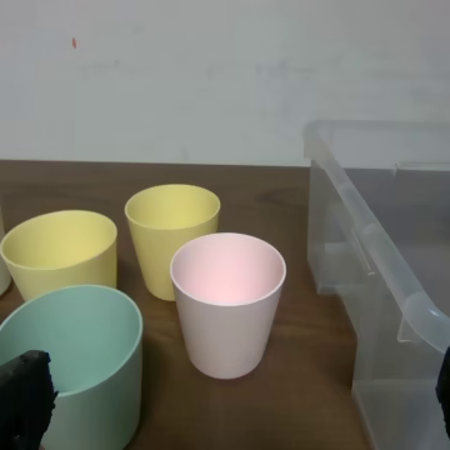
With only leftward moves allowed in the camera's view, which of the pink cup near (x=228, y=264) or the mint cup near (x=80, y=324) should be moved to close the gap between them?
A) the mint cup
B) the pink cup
B)

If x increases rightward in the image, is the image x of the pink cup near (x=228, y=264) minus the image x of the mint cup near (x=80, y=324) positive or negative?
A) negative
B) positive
B)

